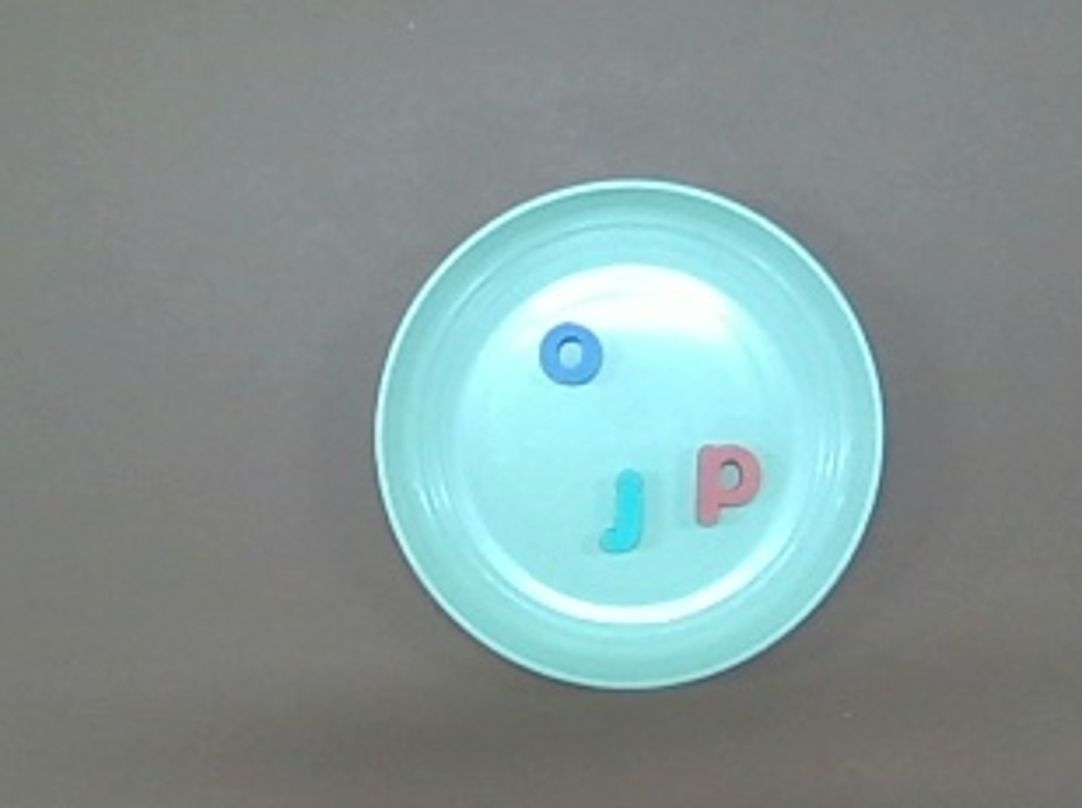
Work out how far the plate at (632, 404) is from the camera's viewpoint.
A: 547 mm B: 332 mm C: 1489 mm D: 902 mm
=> A
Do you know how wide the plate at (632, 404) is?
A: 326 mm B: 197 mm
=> B
